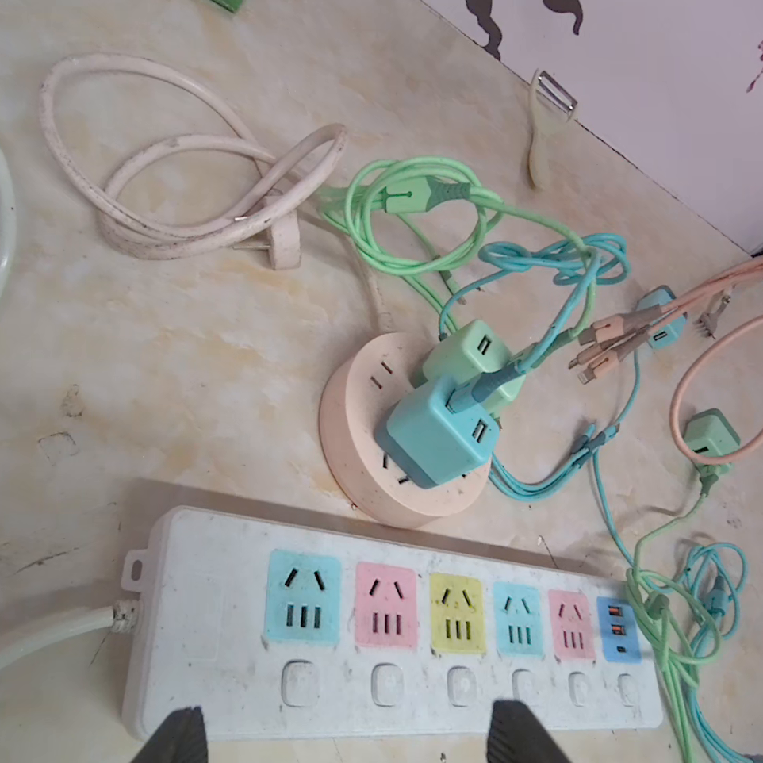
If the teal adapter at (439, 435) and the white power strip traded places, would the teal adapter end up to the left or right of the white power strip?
left

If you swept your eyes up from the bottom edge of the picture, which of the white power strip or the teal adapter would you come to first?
the white power strip

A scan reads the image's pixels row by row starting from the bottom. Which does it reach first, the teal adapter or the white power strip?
the white power strip

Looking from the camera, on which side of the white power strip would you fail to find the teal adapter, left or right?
left

